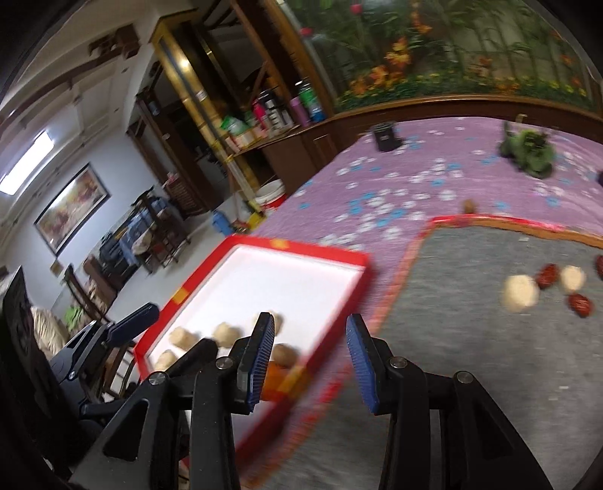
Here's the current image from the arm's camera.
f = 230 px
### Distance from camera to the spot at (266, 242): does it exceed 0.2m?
yes

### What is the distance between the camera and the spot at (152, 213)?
approximately 2.453m

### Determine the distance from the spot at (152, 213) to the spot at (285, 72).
approximately 2.310m

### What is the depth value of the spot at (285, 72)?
approximately 1.237m

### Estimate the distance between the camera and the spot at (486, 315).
approximately 0.147m

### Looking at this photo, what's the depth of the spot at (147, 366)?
approximately 0.251m

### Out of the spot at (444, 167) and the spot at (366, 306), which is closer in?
the spot at (366, 306)

